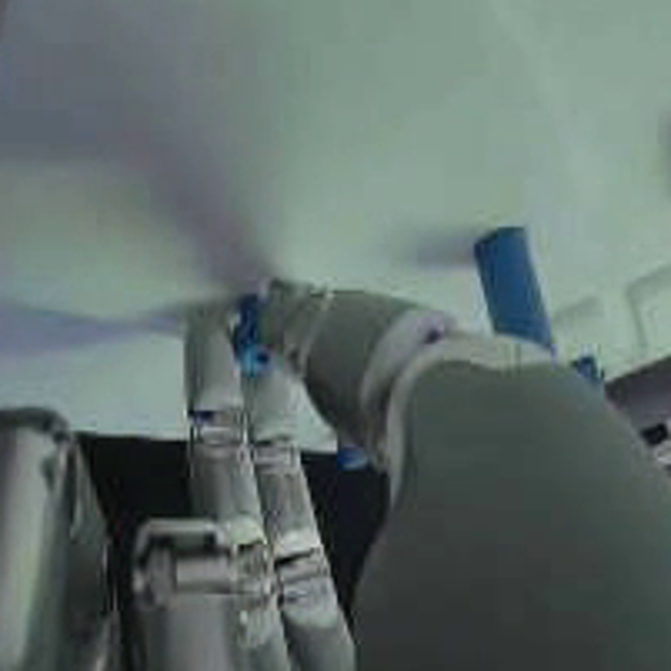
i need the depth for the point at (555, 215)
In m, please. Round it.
It's about 0.13 meters away.
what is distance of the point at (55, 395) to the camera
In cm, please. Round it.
The point at (55, 395) sits about 15 centimeters away.
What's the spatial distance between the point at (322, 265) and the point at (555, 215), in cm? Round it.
Roughly 7 centimeters.
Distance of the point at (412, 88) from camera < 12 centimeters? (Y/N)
Y
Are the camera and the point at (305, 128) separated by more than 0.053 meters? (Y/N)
Y
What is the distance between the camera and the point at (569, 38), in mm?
Maybe 82 millimeters.
